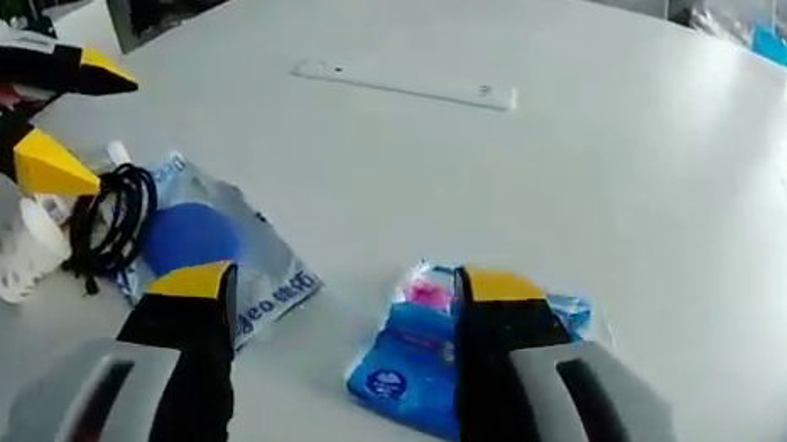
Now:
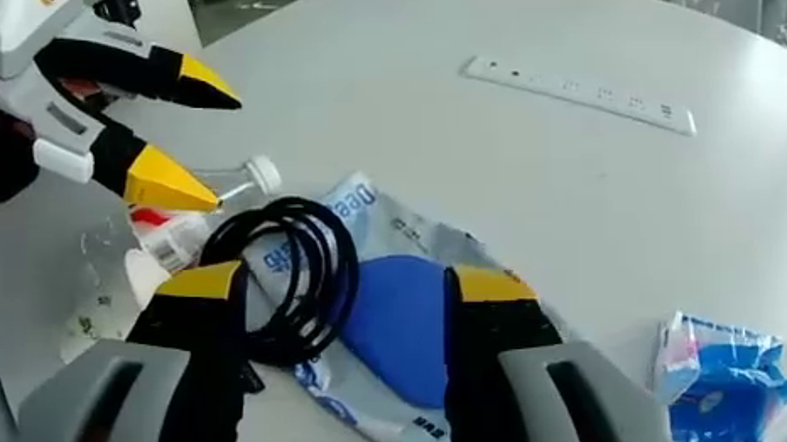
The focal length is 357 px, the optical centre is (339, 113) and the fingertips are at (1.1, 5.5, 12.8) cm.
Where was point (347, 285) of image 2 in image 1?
[147, 219]
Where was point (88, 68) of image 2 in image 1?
[3, 71]
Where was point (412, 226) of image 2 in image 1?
[204, 184]
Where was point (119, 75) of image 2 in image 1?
[30, 74]
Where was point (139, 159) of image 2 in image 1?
[25, 139]
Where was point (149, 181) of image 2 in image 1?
[31, 157]
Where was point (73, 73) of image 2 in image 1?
out of view
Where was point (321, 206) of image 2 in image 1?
[144, 170]
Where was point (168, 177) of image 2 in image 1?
[50, 156]
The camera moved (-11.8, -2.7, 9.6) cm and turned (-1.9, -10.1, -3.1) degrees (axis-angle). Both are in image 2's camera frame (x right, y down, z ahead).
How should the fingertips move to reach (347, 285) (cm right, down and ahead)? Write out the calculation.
In image 1: (147, 219)
Lens distortion: too large to triangulate
Estimated depth ≈ 18.4 cm
Right of the camera ≈ 0.4 cm
Down from the camera ≈ 9.7 cm
From the fingertips = (right, down, depth) - fingertips = (0.4, 9.7, 18.4) - (1.1, 5.5, 12.8) = (-0.7, 4.2, 5.6) cm
Between the fingers? no
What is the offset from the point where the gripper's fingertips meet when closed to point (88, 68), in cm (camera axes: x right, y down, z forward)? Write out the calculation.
In image 1: (3, 71)
Lens distortion: too large to triangulate
Estimated depth ≈ 17.0 cm
Right of the camera ≈ -14.7 cm
Down from the camera ≈ -2.6 cm
From the fingertips = (right, down, depth) - fingertips = (-14.7, -2.6, 17.0) - (1.1, 5.5, 12.8) = (-15.8, -8.1, 4.2) cm
Between the fingers? no
